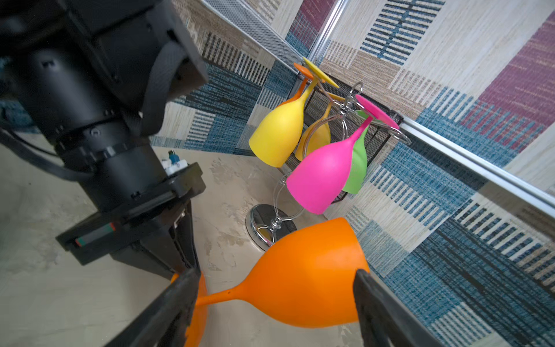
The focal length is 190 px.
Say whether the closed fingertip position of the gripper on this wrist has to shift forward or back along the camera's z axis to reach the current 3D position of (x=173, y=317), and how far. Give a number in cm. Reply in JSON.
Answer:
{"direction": "back", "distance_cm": 2.0}

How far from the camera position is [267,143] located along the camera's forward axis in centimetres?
35.2

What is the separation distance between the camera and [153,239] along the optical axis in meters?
0.16

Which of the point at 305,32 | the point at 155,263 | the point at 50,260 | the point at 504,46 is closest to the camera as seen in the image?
the point at 155,263

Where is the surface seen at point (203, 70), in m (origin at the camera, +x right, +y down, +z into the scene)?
(-0.058, -0.077, 0.159)

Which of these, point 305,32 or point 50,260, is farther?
point 305,32

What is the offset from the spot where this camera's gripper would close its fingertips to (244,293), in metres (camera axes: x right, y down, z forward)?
(-0.029, 0.059, 0.094)

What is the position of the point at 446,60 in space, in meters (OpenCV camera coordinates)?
(0.459, -0.275, 0.518)

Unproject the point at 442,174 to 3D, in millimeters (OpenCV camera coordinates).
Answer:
(459, 7, 531)

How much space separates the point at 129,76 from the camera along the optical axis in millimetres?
139

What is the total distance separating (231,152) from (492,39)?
0.82m

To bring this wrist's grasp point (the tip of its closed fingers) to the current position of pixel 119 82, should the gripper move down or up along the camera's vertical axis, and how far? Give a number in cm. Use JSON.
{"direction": "up", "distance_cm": 11.1}

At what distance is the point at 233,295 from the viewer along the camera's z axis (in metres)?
0.19

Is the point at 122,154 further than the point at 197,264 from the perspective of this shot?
No

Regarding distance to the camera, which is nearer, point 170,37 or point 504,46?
point 170,37

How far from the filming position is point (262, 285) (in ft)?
0.58

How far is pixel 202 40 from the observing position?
0.52 meters

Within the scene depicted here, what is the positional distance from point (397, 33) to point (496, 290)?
68.7 centimetres

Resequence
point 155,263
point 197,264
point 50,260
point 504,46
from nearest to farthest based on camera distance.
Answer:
point 155,263 → point 197,264 → point 50,260 → point 504,46

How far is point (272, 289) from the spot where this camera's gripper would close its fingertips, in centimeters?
8.7

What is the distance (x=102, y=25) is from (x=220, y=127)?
600mm

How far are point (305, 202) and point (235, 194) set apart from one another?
0.28 metres

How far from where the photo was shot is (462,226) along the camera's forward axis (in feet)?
1.66

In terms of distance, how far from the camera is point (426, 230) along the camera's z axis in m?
0.55

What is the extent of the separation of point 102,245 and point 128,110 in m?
0.10

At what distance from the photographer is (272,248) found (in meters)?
0.19

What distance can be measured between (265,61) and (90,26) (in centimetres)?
61.4
